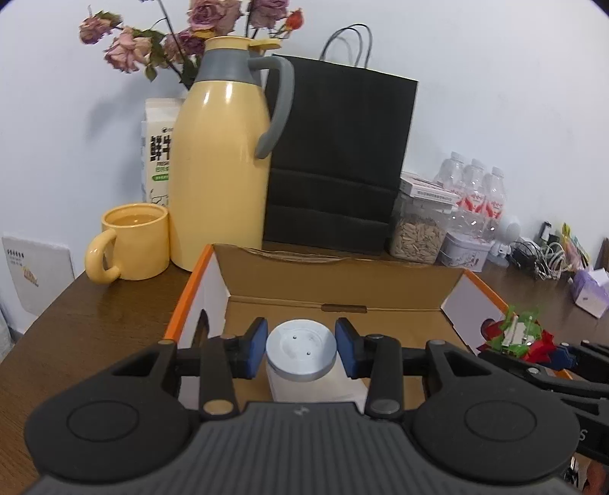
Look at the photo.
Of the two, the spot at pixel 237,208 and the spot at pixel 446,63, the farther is the spot at pixel 446,63.
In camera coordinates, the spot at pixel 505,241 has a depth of 58 centimeters.
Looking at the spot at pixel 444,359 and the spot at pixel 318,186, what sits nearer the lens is the spot at pixel 444,359.
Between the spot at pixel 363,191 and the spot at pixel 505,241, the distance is 43 centimeters.
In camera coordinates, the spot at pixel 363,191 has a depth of 48 centimeters.
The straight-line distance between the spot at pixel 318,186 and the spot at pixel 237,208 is 18 centimeters.
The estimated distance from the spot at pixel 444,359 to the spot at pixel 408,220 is 44 centimeters.
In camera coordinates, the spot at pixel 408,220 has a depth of 49 centimeters.
